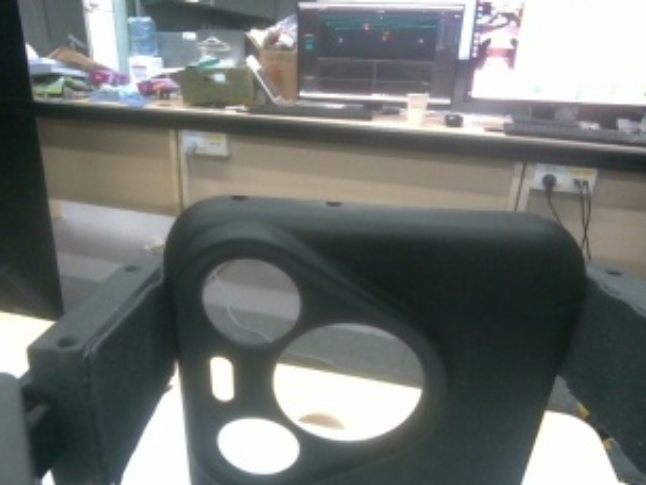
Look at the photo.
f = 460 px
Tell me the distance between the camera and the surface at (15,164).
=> 128 cm.
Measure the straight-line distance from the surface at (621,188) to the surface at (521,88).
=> 52 cm.
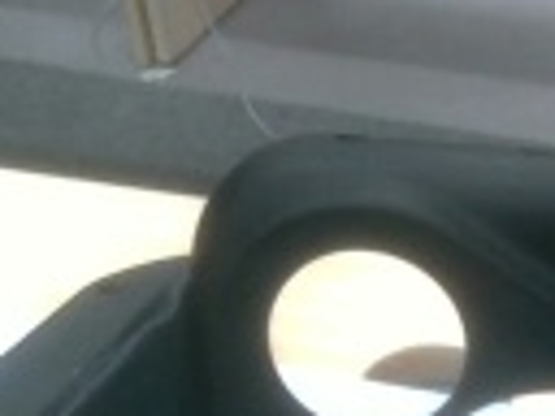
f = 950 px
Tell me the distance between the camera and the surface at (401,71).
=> 178 cm.
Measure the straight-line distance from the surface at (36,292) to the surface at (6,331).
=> 4 cm.
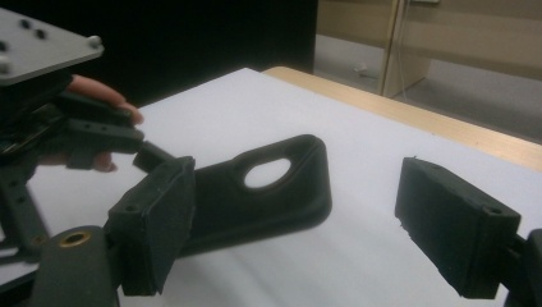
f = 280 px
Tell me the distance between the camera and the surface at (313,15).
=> 130 cm.
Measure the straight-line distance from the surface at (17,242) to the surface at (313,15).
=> 140 cm.
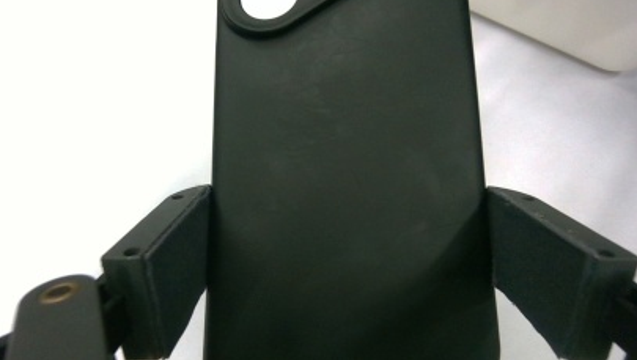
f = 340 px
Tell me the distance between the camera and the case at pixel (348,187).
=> 9 cm.
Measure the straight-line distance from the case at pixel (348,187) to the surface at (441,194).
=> 2 cm.
